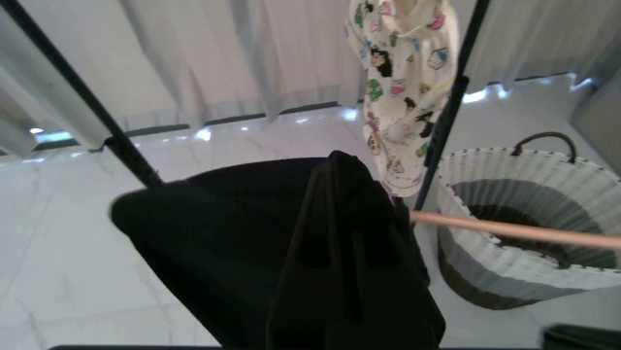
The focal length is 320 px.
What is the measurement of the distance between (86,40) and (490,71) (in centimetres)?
182.0

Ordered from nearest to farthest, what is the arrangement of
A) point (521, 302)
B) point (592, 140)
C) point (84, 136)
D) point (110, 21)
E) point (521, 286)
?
point (521, 286) < point (521, 302) < point (110, 21) < point (592, 140) < point (84, 136)

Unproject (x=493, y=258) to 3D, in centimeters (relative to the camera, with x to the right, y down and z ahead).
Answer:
(45.2, 20.3, 76.8)

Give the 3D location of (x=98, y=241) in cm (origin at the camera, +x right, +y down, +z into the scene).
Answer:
(-90.8, 28.5, 133.9)

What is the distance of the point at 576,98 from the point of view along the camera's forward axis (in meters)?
1.554

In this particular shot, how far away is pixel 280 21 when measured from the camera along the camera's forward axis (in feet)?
4.326

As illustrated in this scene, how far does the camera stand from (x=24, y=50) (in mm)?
1231

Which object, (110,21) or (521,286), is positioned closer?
(521,286)

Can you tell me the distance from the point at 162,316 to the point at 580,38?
2.204 metres

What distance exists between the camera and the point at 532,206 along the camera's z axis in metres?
1.009

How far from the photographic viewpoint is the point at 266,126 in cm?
162.9

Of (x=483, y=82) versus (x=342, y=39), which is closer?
(x=342, y=39)

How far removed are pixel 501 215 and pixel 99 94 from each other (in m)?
1.781

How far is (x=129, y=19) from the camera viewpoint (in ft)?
3.934

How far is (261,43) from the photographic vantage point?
137.3 centimetres

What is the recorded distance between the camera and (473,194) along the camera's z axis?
1.049 m

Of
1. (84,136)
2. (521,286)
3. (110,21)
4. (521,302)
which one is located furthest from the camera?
(84,136)

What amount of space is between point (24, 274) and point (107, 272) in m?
0.359

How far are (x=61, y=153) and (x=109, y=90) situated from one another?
47.9 cm

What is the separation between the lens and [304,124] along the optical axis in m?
1.612

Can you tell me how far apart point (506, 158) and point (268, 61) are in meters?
1.049

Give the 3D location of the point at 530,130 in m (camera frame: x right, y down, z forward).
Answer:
(1.042, -0.210, 1.475)

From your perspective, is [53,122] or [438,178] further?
[53,122]
